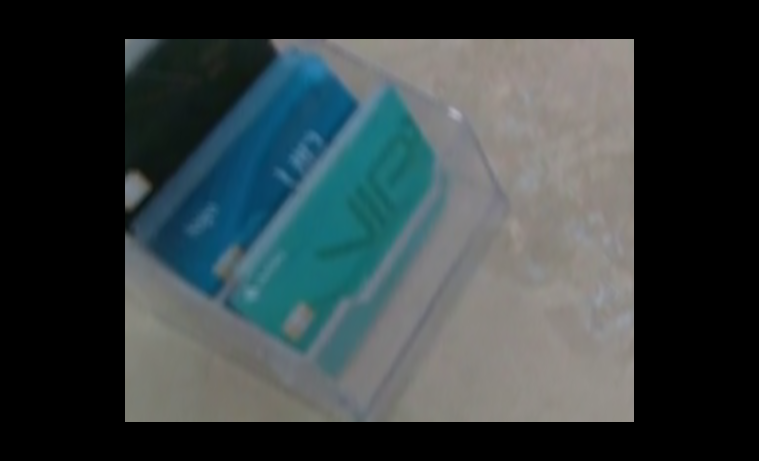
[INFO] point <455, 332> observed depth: 11.2 inches.
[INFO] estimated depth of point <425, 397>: 10.8 inches.
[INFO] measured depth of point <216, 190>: 10.0 inches.
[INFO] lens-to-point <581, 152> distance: 12.4 inches.
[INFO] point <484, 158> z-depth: 12.5 inches.
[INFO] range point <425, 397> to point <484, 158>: 4.1 inches.
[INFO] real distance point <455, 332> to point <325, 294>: 2.1 inches.
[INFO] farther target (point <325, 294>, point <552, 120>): Point <552, 120>.
